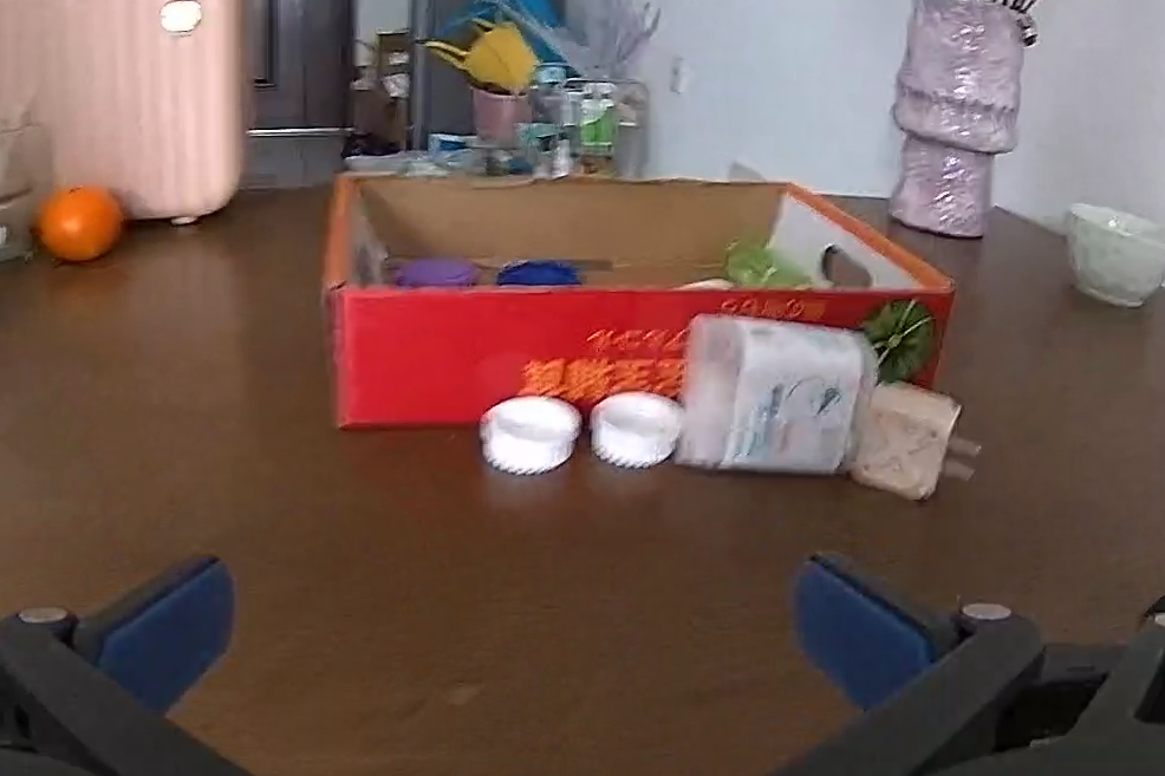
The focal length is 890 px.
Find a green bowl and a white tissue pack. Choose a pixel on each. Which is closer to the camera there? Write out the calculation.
Green bowl: at (1120, 253), depth ≈ 63.3 cm
White tissue pack: at (772, 397), depth ≈ 37.0 cm
Comparison: 37.0 < 63.3
Closer to the camera: white tissue pack
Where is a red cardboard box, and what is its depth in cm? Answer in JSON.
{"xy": [476, 341], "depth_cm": 40.0}
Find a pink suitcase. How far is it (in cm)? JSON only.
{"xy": [86, 76], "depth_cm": 61.2}
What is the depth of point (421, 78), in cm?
319.9
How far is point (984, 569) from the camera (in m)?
0.327
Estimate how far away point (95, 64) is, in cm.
61.0
